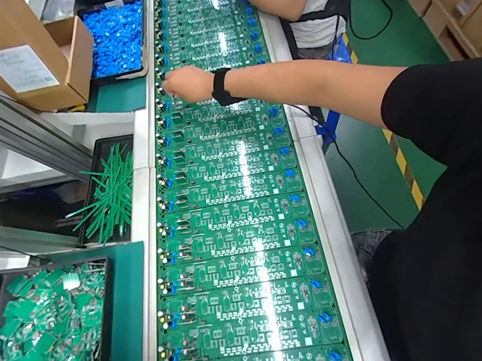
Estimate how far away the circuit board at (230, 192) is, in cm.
42.4
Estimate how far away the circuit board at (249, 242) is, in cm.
39.1
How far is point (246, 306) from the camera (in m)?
0.34
